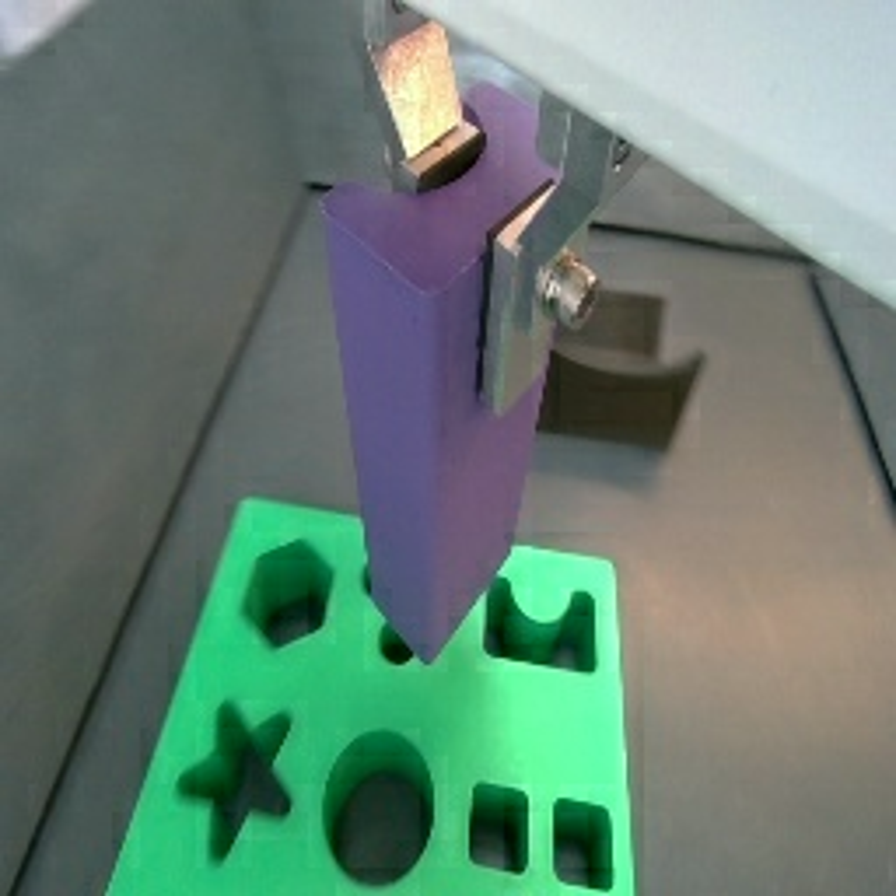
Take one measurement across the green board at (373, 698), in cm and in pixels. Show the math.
Physical size ≈ 22.9 cm
Opposite edges: (176, 698), (621, 698)
Size in pixels = 621 − 176 = 445 px
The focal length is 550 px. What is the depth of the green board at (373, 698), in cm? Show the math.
Distance = focal length × physical size ÷ size in pixels = 550 × 22.9 ÷ 445 = 28.3 cm
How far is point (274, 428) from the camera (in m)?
0.434
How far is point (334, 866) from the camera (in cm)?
24.2
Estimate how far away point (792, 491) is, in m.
0.418
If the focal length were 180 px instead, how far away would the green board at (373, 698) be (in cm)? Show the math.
Distance = focal length × physical size ÷ size in pixels = 180 × 22.9 ÷ 445 = 9.3 cm
